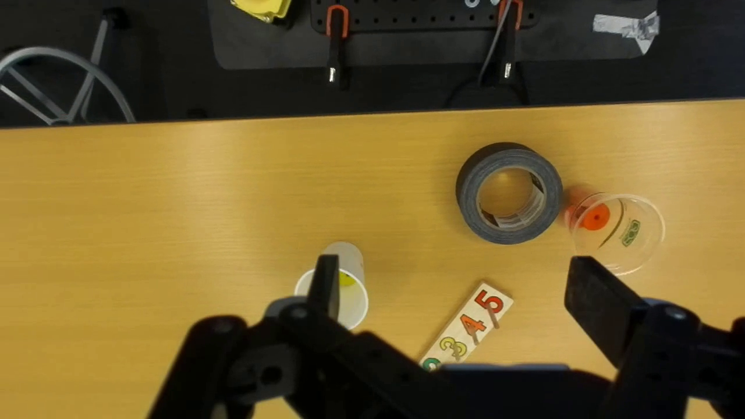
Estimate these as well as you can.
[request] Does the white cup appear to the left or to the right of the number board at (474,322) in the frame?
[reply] Left.
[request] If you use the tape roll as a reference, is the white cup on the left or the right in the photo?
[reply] Left.
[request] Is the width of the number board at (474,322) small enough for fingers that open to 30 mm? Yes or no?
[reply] No.
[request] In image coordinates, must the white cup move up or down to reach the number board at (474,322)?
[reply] Down.
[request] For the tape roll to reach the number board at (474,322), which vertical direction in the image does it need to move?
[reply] Down.
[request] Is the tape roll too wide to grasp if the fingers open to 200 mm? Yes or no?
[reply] No.
